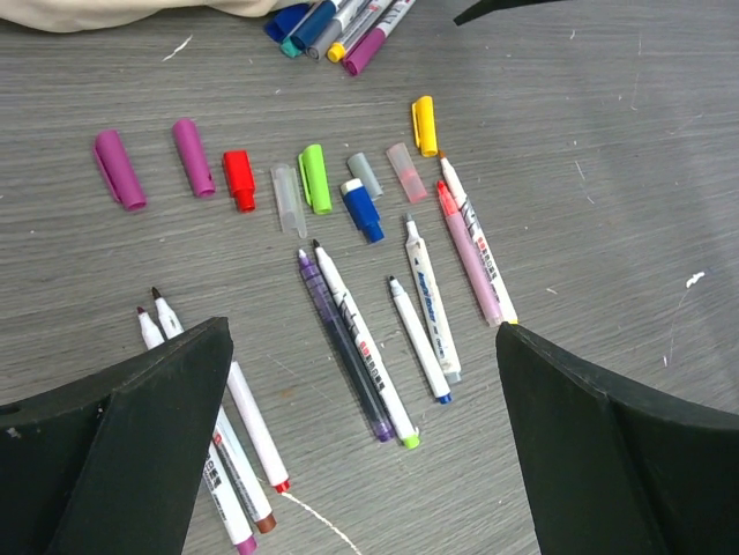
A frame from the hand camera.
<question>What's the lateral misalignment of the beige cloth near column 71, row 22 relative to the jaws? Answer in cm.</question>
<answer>Left: 15.4 cm.</answer>
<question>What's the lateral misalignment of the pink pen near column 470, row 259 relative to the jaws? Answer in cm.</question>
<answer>Right: 6.9 cm.</answer>
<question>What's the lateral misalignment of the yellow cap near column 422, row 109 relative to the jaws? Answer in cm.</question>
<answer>Right: 3.8 cm.</answer>
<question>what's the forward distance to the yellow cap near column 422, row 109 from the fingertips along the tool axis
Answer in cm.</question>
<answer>20.9 cm.</answer>
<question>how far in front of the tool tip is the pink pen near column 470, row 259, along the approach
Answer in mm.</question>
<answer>121 mm.</answer>
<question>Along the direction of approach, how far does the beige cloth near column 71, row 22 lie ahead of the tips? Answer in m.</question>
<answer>0.168 m.</answer>
